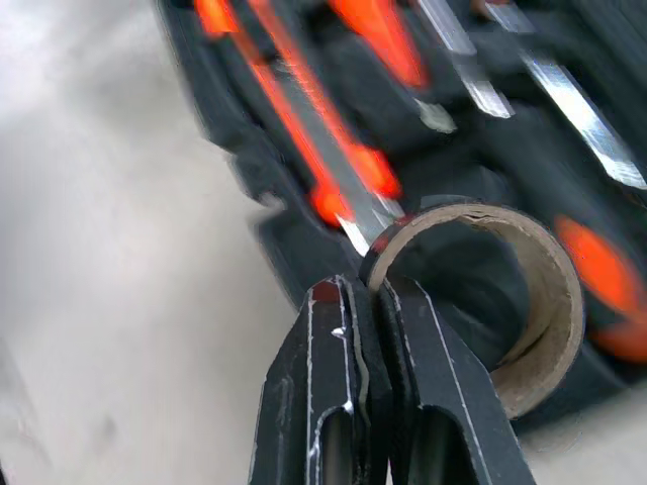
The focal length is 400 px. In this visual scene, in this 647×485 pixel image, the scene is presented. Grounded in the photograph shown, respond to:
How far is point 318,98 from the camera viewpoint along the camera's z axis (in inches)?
5.81

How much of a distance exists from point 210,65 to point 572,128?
134 millimetres

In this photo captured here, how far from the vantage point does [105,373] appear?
0.177 meters

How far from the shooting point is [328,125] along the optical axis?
146mm

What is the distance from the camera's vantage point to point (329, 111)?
14.7 cm

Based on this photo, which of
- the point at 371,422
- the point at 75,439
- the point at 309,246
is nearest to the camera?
the point at 371,422

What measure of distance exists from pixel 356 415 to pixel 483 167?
4.51 inches

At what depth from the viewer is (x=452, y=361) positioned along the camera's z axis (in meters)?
0.063

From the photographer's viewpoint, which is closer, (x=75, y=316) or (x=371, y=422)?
(x=371, y=422)

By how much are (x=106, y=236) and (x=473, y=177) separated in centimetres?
16.3

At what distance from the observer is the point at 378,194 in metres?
0.141

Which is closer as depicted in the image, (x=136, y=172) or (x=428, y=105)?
(x=428, y=105)

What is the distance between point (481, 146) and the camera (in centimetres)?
14.6

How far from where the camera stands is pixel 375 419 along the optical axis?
0.061 meters

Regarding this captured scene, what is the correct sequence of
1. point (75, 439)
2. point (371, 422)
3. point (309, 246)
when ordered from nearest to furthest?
point (371, 422), point (309, 246), point (75, 439)

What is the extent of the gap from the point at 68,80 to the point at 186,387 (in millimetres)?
167

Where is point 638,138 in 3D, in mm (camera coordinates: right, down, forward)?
(110, -36, 135)

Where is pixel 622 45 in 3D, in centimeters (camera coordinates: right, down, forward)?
(10.7, -7.0, 13.8)

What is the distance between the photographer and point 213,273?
0.172m

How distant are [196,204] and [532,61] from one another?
0.145 meters

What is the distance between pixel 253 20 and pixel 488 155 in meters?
0.104

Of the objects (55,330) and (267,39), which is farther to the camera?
(55,330)

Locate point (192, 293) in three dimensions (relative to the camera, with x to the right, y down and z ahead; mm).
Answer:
(-54, 22, 173)
